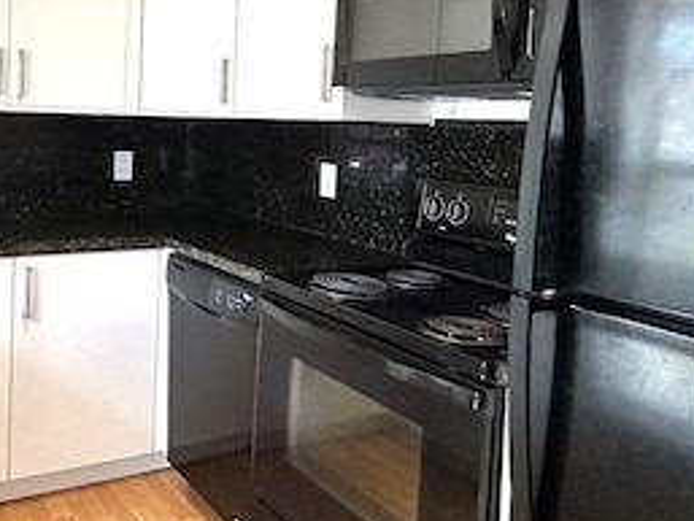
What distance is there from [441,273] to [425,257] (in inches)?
4.6

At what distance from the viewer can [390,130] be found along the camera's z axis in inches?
90.3

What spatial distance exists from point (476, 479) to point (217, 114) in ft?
4.82

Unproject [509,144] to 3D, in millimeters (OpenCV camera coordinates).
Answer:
(395, -318, 1997)

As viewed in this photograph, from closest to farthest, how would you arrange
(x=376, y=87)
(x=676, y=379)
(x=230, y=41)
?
(x=676, y=379) < (x=376, y=87) < (x=230, y=41)

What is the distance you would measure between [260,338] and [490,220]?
26.5 inches

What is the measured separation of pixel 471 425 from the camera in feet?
4.66

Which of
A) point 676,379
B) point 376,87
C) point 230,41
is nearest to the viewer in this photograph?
point 676,379

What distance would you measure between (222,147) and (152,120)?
0.33 metres

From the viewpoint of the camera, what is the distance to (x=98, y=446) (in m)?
2.41

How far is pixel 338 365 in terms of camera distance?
168cm

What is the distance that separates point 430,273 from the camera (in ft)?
6.69

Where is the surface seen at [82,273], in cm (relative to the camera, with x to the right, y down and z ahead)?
(-87, 5, 224)

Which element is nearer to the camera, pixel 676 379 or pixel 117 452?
pixel 676 379

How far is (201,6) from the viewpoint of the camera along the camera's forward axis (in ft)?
7.83

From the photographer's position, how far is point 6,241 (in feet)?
6.96

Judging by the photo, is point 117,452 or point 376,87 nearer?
point 376,87

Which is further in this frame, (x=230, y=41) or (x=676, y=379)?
(x=230, y=41)

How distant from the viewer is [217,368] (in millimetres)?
2202

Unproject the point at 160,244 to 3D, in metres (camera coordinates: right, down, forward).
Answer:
(-0.65, -0.06, 2.39)

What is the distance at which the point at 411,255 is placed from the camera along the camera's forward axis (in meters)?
2.22

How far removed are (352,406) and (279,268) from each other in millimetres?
463

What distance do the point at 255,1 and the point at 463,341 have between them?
138cm
